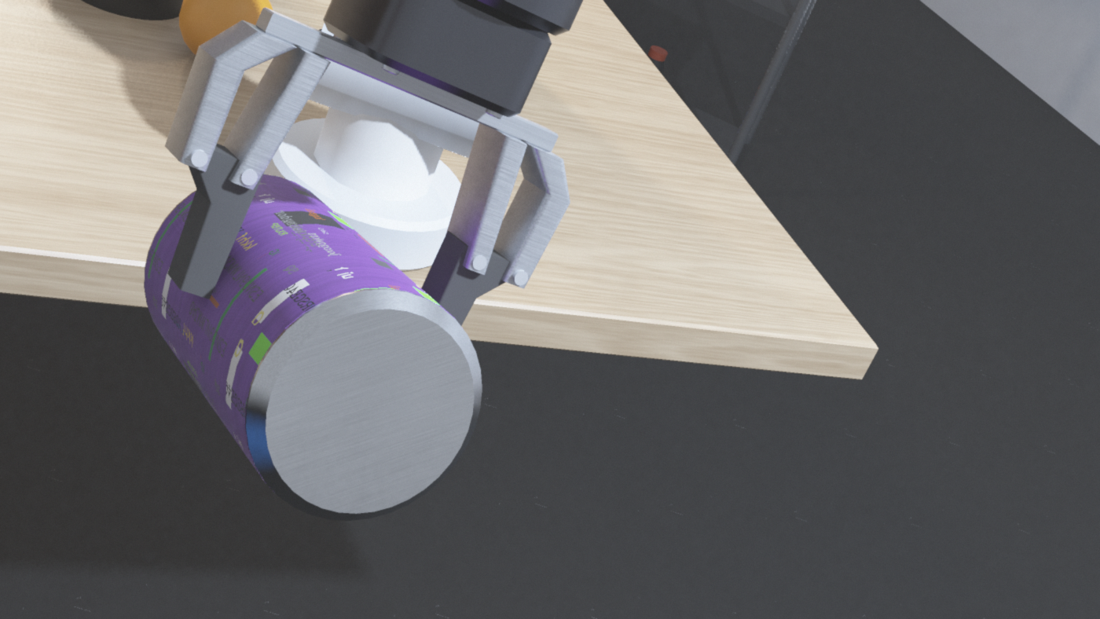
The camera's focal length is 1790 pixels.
What is the distance between the camera and the can at (320, 357)? In centimetres, please. Number only.
46.0
Is it more than 90 centimeters from the camera to the point at (185, 338)?
No
Give me the depth of the point at (1017, 327). In centimetres, please. Number only.
287.9
Find the distance between the point at (326, 122) and the camera. In centimetres, please. Number only.
105.9
